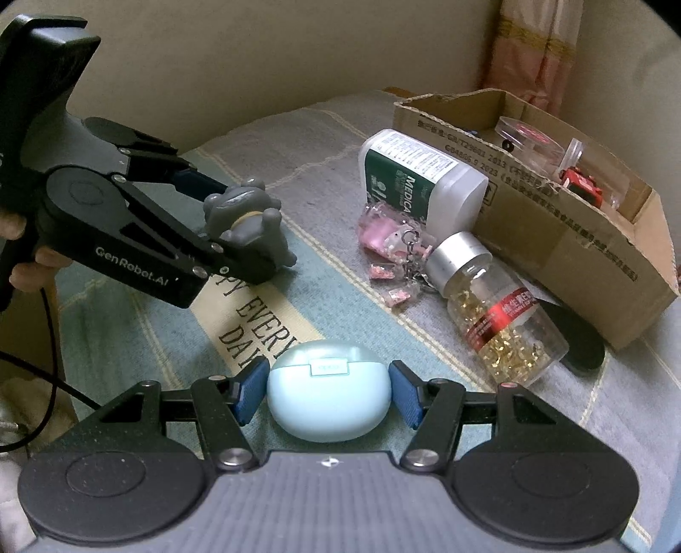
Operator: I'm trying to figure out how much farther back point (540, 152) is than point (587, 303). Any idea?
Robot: 7.4 cm.
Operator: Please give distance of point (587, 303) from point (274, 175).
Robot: 27.5 cm.
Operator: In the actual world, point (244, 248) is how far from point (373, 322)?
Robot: 8.4 cm.
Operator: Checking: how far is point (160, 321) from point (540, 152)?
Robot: 36.1 cm.
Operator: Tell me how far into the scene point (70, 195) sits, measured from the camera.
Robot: 8.9 cm.
